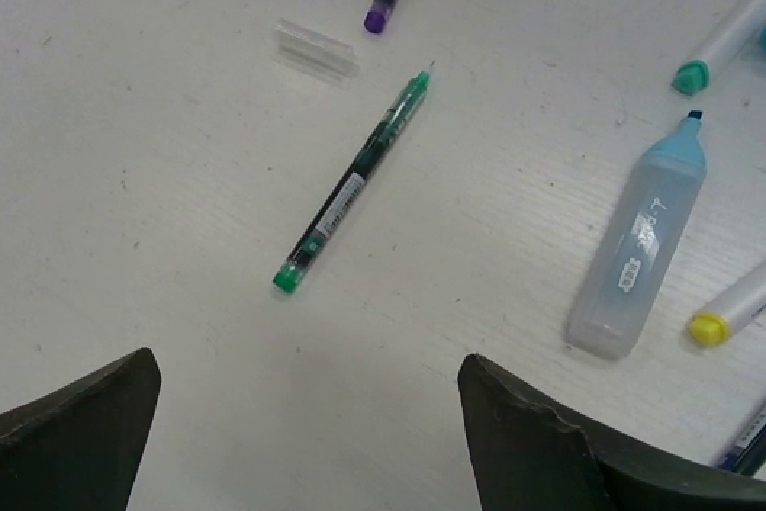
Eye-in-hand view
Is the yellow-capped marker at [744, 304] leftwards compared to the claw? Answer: No.
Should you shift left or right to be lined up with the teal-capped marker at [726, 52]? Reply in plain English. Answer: right
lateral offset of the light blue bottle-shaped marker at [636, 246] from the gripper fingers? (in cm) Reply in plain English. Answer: Roughly 11.7 cm to the right.
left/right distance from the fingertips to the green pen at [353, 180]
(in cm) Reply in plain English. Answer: It comes to 1.5 cm to the right.
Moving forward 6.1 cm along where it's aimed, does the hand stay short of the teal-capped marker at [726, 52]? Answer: Yes.
